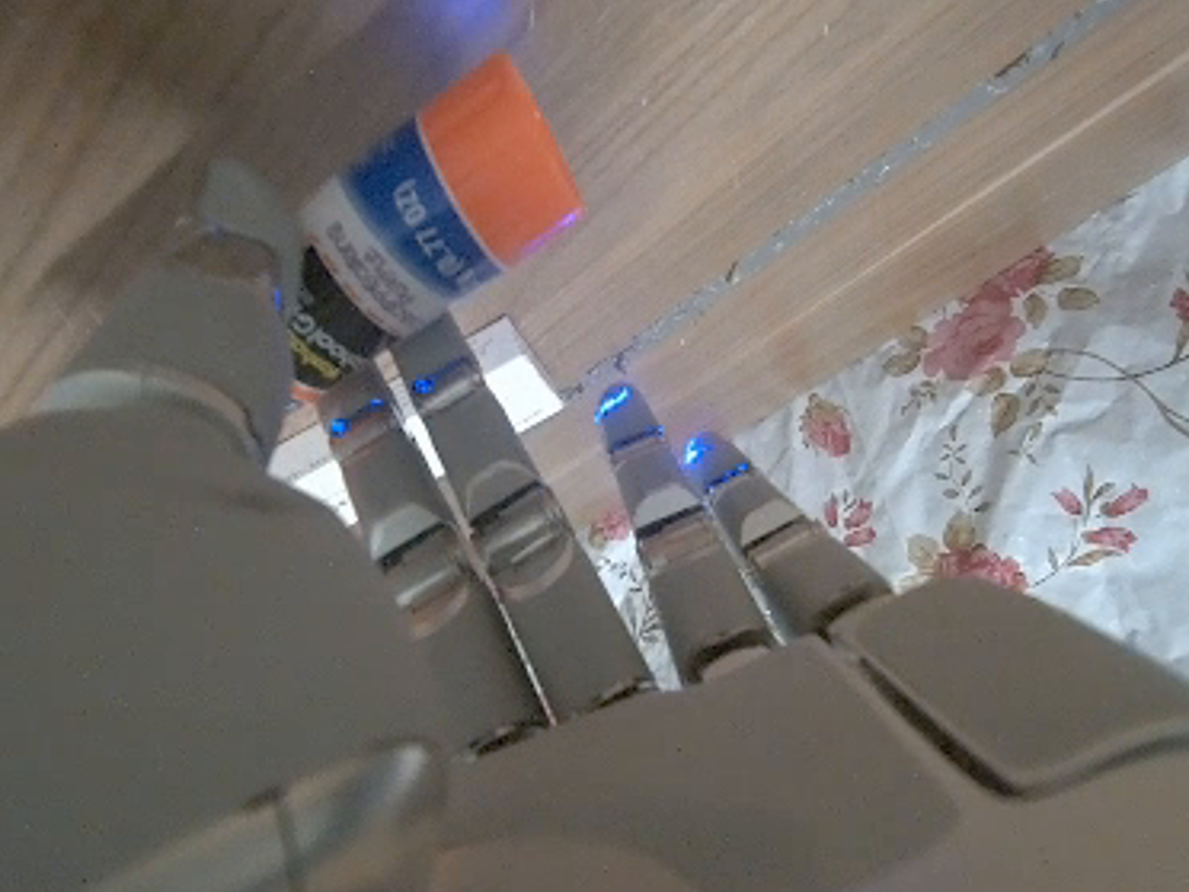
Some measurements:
1. Tell me how wide the orange cap is.
0.017 m
2. What is the distance between the glue stick @ 455,199 and the orange cap @ 490,135, measured point to point?
0.010 m
